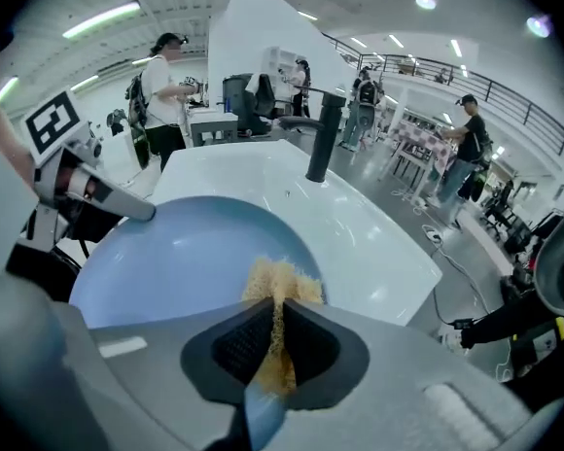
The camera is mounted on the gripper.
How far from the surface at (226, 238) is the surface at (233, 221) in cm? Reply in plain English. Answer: A straight line from the surface at (233, 221) to the surface at (226, 238) would be 2.4 centimetres long.
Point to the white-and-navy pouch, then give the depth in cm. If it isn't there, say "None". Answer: None
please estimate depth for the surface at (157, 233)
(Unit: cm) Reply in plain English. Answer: In this image, the depth of the surface at (157, 233) is roughly 14.6 centimetres.
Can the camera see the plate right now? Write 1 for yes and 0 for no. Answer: 1
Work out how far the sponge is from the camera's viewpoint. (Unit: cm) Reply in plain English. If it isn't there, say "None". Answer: From the look of it, the sponge is 11.0 centimetres from the camera.
